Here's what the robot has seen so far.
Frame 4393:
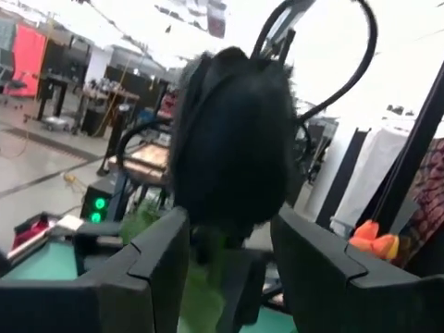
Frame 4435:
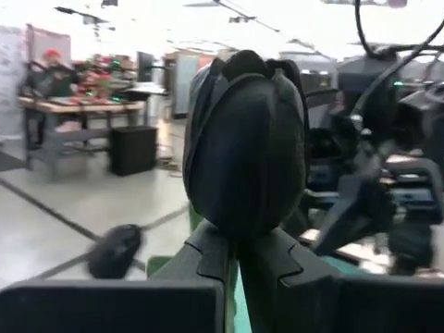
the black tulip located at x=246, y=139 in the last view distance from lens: 0.08 m.
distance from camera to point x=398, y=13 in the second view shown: 4.32 m.
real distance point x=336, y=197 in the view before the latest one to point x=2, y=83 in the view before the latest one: 5.81 m.
